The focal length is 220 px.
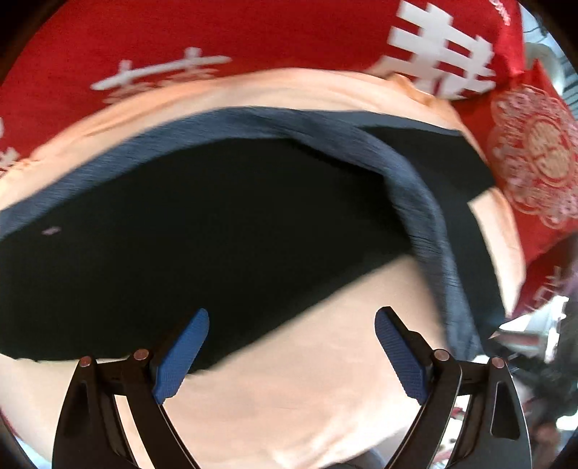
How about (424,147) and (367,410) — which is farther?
(424,147)

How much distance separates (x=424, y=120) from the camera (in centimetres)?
28.6

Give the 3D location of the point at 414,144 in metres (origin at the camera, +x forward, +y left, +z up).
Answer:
(0.251, -0.175, 0.138)

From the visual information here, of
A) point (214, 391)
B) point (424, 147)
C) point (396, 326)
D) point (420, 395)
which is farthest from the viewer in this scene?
point (424, 147)

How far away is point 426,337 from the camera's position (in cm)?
20.1

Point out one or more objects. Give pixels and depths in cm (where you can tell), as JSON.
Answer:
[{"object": "blue-grey ribbed waistband", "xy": [225, 125], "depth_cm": 19.1}, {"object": "red printed cover", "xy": [216, 32]}, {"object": "peach cloth", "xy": [307, 390], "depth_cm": 16.3}]

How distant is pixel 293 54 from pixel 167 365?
0.347 meters

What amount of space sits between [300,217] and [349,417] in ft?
0.676

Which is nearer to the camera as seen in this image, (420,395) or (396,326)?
(420,395)

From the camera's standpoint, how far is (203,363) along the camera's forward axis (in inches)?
5.94

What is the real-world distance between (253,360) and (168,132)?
22.4cm

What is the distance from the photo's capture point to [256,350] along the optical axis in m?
0.161

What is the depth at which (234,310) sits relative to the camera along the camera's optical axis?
164 mm

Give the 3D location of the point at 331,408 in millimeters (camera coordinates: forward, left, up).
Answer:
(166, -41, -156)

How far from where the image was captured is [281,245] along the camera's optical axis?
0.182 meters

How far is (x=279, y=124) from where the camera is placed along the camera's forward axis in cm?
19.7

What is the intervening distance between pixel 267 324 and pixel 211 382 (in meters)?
0.070

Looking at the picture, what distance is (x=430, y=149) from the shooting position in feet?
0.851
